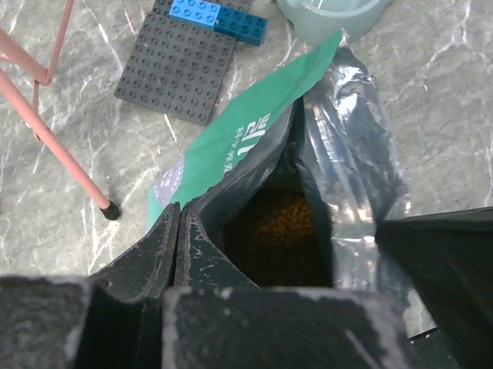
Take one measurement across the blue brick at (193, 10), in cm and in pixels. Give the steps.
True span ≈ 6.1 cm
Edges: (173, 4), (216, 17)
Span in pixels = √((216 − 173)² + (17 − 4)²) = 45 px
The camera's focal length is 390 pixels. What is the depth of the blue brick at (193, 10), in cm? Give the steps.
Distance = focal length × true span ÷ span in pixels = 390 × 6.1 ÷ 45 = 52.9 cm
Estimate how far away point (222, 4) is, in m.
0.522
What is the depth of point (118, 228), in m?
0.498
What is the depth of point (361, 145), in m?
0.159
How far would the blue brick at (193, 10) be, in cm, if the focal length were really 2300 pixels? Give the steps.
Distance = focal length × true span ÷ span in pixels = 2300 × 6.1 ÷ 45 = 311.8 cm
